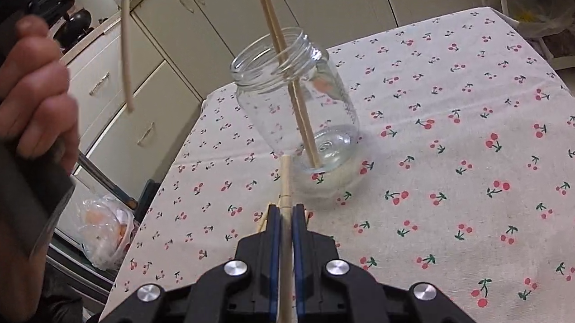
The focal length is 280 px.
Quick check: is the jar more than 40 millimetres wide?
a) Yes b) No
a) Yes

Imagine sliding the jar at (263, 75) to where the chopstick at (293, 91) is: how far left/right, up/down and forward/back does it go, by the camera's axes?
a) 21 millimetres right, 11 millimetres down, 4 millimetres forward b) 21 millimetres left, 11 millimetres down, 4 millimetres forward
a) 21 millimetres right, 11 millimetres down, 4 millimetres forward

